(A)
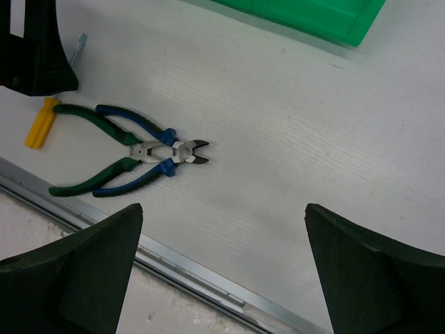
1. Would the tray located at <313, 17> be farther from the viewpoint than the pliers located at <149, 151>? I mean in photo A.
no
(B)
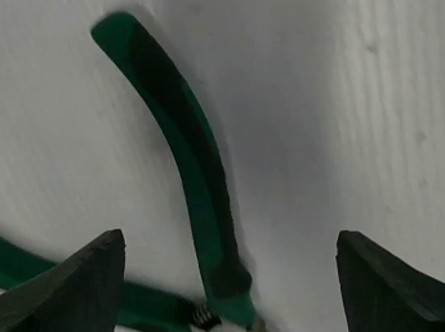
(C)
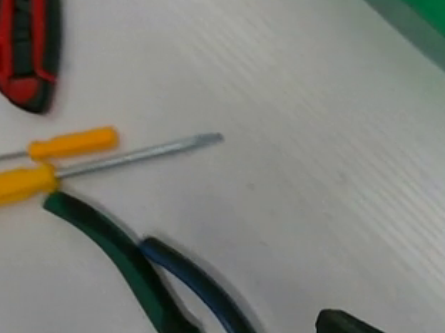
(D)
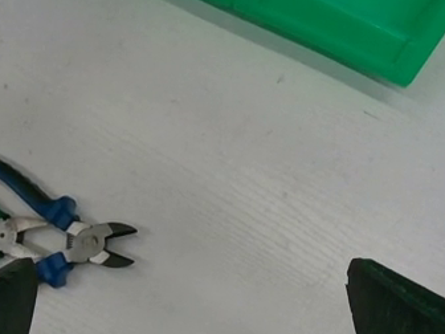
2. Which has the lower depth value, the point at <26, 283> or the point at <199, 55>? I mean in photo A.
The point at <26, 283> is nearer.
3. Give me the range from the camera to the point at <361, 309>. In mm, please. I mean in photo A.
Roughly 89 mm.
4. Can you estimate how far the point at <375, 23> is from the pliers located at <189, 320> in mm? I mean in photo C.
It comes to 173 mm.
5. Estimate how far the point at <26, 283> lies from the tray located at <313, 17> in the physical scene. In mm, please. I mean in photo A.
Roughly 309 mm in a straight line.
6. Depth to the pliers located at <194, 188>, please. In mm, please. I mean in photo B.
The pliers located at <194, 188> sits about 167 mm away.
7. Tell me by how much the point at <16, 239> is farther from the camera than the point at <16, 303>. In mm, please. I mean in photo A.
Around 283 mm, I think.
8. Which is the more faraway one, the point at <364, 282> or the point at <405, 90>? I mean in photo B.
The farther one is the point at <405, 90>.
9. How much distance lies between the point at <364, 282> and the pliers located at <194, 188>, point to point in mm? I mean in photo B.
approx 69 mm
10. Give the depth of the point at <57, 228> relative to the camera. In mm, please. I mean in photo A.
Maybe 337 mm.
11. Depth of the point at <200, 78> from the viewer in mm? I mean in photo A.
324 mm from the camera.
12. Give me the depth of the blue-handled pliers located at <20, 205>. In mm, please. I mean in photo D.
Around 321 mm.
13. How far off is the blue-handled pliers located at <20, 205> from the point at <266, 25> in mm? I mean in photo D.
The distance is about 200 mm.
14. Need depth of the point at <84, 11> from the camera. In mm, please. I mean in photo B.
The point at <84, 11> sits about 155 mm away.
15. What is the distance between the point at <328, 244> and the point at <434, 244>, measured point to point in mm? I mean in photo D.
My estimate is 66 mm.
